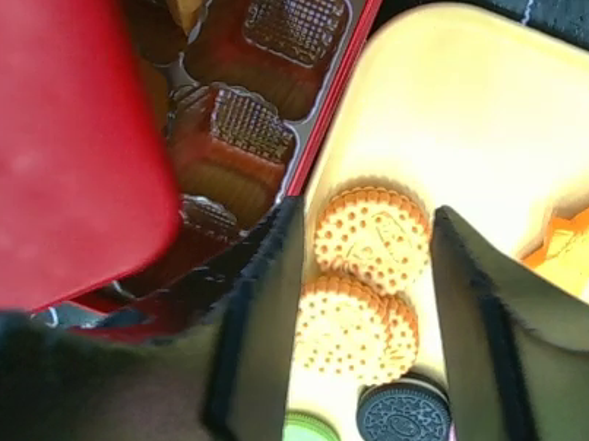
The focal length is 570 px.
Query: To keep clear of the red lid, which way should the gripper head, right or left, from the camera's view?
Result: Right
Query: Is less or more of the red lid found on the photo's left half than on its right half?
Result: More
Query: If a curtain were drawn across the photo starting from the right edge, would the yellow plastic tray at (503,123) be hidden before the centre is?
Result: Yes
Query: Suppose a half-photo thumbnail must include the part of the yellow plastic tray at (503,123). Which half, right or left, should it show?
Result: Right
